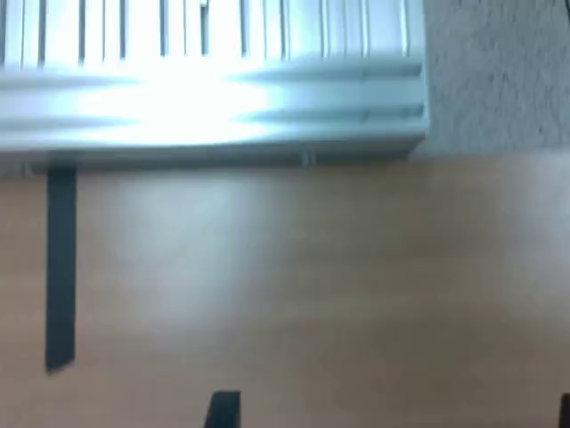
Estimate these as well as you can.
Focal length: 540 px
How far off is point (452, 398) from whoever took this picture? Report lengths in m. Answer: roughly 0.435 m
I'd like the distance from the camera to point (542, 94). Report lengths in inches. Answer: roughly 49.2 in
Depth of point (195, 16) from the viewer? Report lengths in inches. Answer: roughly 16.4 in
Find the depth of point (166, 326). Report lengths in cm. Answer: roughly 43.9 cm
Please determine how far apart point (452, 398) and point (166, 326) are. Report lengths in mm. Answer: roughly 234 mm
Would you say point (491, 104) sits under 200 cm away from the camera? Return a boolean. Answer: true
